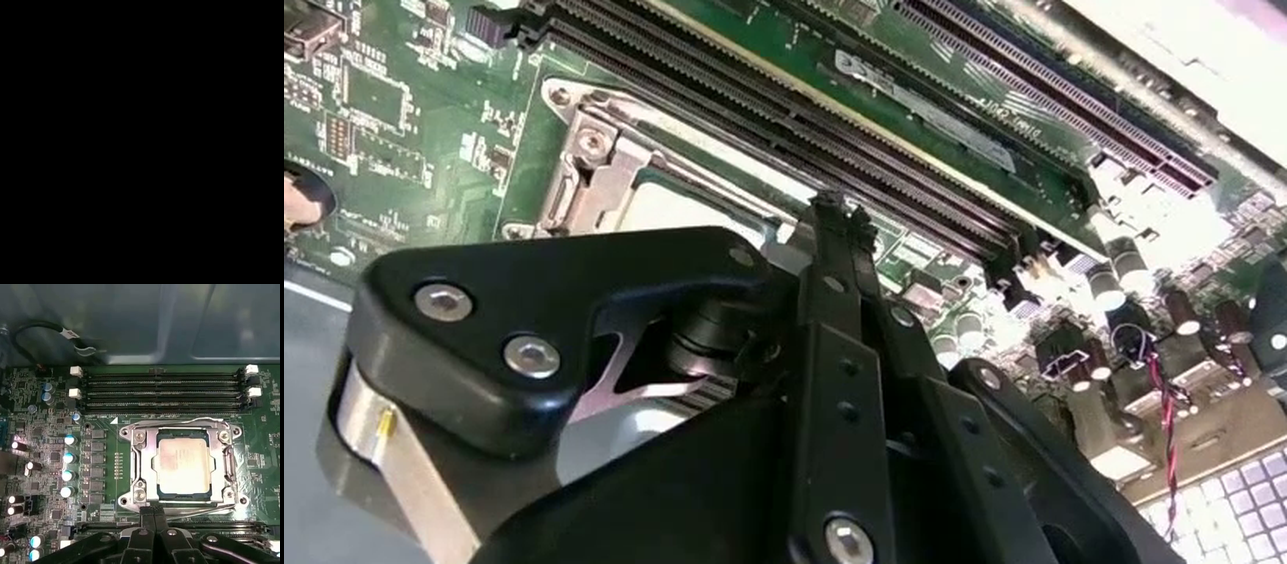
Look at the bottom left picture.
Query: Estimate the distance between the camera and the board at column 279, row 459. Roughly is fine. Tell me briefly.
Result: 7 inches.
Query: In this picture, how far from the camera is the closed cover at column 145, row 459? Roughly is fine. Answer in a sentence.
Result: That's 7 inches.
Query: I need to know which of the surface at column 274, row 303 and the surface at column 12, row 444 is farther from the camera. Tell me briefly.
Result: Probably the surface at column 12, row 444.
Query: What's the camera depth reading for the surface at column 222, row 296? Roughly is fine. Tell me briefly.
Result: 5 inches, roughly.
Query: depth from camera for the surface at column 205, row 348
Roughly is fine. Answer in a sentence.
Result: Its depth is about 8 inches.
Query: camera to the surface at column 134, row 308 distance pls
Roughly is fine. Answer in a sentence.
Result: It's roughly 6 inches from the lens.
